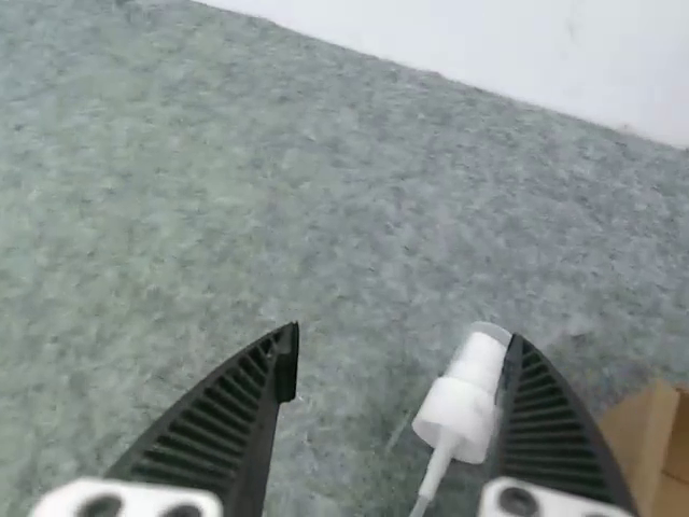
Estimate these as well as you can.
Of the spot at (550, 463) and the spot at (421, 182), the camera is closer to the spot at (550, 463).
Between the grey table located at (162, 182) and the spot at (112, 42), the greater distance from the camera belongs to the spot at (112, 42).
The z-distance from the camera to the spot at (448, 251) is 0.228 m.
